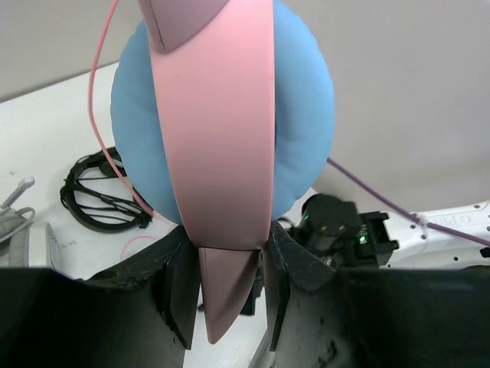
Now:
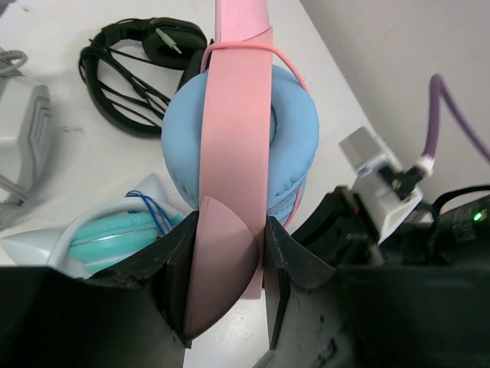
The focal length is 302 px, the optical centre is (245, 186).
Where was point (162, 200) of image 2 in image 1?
hidden
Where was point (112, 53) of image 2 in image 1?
[80, 181]
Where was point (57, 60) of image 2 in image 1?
[43, 200]
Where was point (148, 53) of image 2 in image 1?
[105, 172]
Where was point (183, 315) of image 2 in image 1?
on the gripper
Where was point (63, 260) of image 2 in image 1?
hidden
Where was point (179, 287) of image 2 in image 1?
on the gripper
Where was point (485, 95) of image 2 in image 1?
[344, 124]
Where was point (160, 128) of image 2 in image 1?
[129, 222]
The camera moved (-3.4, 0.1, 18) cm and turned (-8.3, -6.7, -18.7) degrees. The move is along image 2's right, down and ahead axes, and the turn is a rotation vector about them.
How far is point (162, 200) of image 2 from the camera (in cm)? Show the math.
Same point in image 1: hidden, so can't triangulate
Depth ≈ 36.3 cm
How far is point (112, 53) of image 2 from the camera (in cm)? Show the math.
Same point in image 1: (80, 181)
Lens distortion: small
Without the rotation = (80, 181) rotated by (8.3, 6.7, 18.7) degrees = (136, 93)
Disparity in y = 93 - 53 = 40 px
Pixels from centre = 93 - 186 = -93 px
Depth = (focal length × move down - pixels from centre × move ahead) / disparity = (302 × 0.1 - (-93) × 18) / 40 = (30.2 - (-1674)) / 40 = 1704.2 / 40 = 42.6 cm
